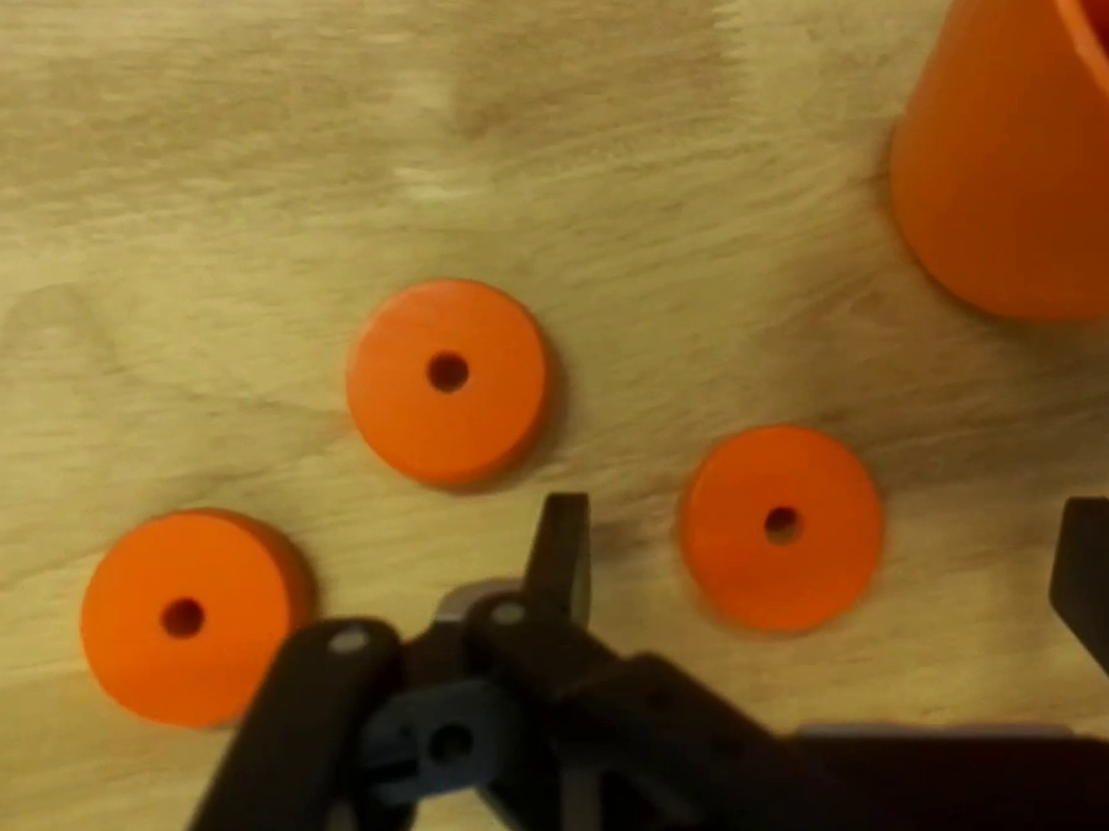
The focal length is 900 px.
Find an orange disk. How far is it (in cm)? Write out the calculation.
Position in the image: (783, 515)
Edges: (680, 521), (883, 535)
Size in pixels = sqrt((883 - 680)^2 + (535 - 521)^2) = 203 px
Actual size: about 3.7 cm
Depth = focal length * actual size / size in pixels = 900 * 3.7 / 203 = 16.4 cm
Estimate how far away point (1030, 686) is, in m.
0.172
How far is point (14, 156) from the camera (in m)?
0.169
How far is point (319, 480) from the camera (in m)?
0.167
